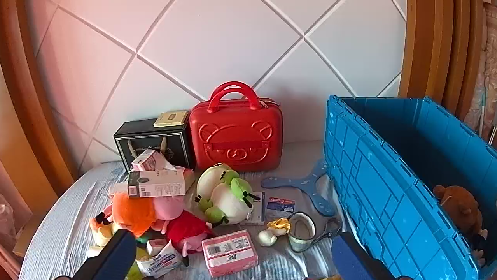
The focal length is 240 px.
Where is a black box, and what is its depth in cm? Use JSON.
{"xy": [145, 136], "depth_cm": 78.7}
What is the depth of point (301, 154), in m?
0.913
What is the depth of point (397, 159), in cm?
35.4
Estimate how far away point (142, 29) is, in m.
0.695
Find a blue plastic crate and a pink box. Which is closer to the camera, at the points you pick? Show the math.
Blue plastic crate: at (387, 150), depth ≈ 38.4 cm
Pink box: at (229, 254), depth ≈ 53.3 cm
Depths: 38.4 < 53.3
Closer to the camera: blue plastic crate
